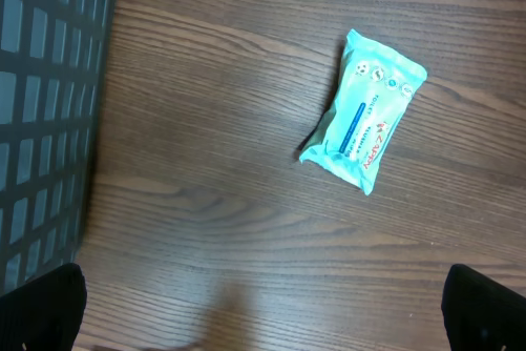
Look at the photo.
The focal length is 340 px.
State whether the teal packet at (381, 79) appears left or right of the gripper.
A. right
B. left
A.

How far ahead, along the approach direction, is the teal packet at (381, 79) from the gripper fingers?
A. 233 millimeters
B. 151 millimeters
A.

